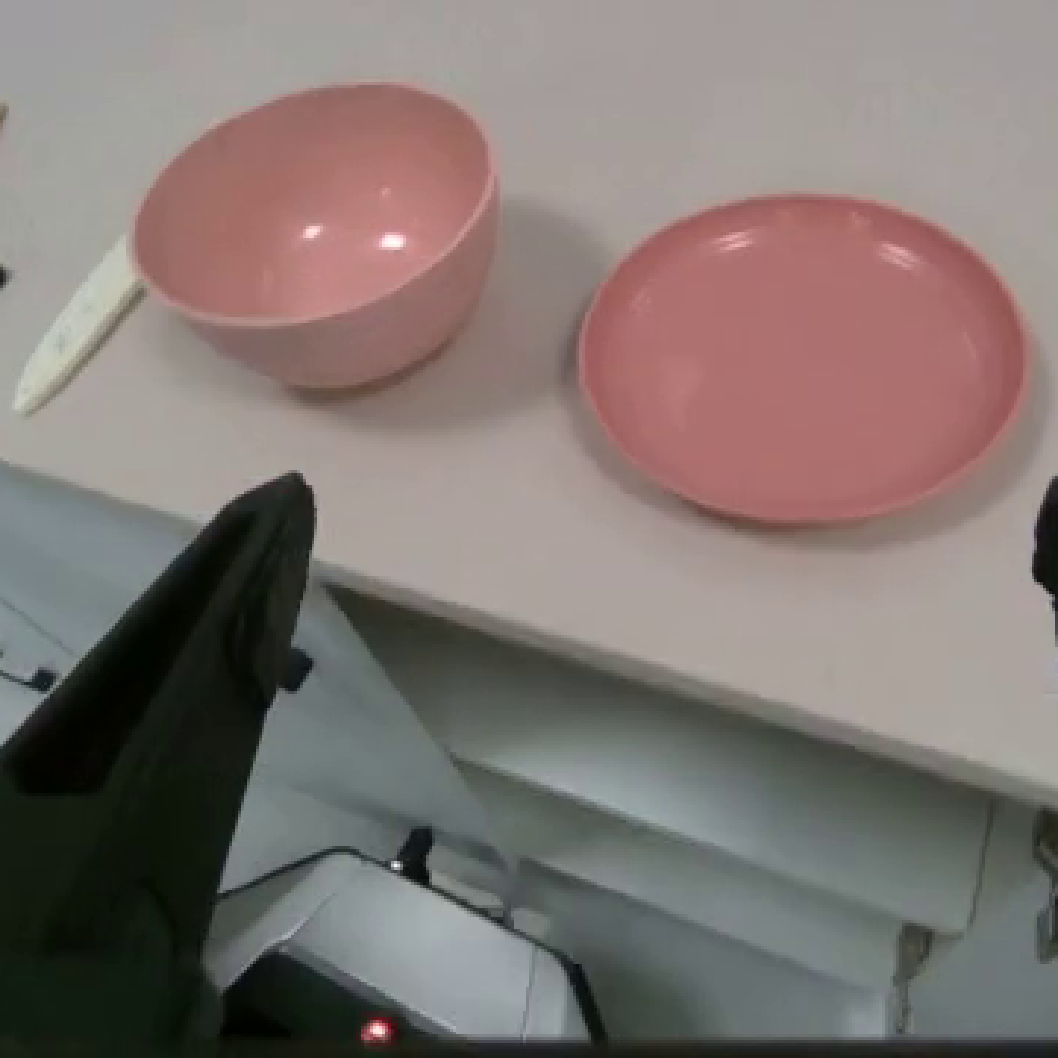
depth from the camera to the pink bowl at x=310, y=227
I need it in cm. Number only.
42.8
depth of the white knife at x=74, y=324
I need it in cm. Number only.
44.1
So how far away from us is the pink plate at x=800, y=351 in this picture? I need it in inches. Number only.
15.3
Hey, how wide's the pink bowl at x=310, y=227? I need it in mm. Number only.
145
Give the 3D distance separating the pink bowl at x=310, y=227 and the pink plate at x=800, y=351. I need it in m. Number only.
0.225
